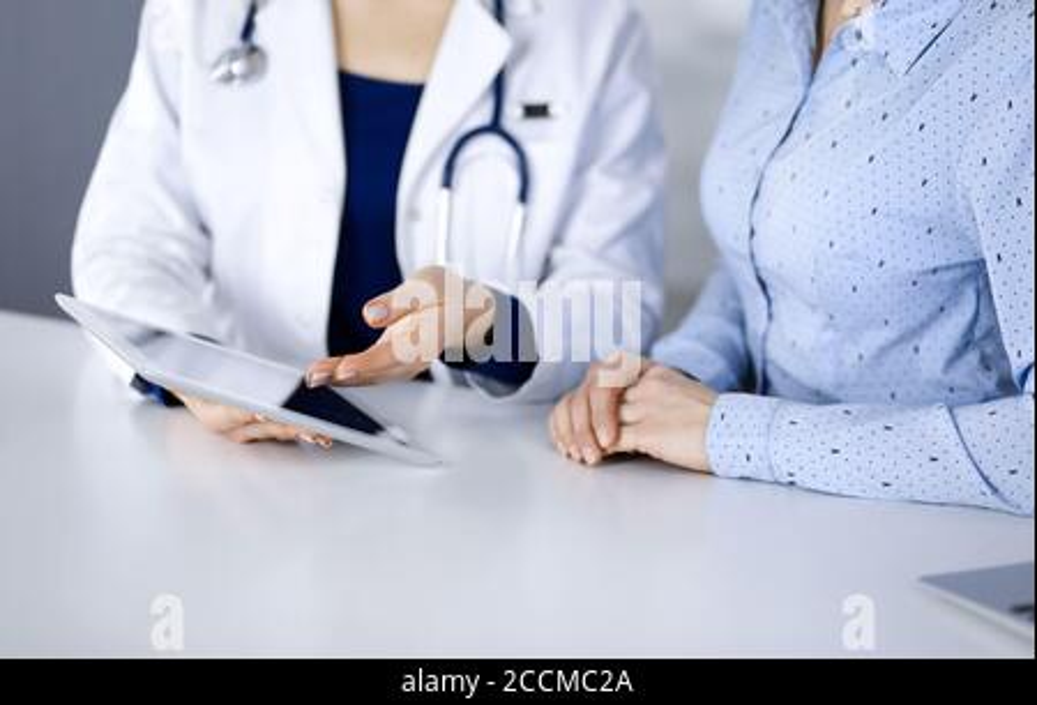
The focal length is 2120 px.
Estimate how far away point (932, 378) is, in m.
1.396
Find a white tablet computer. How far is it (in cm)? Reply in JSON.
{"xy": [243, 383], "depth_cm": 133.4}
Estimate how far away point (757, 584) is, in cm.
121.2
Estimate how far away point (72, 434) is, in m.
1.410
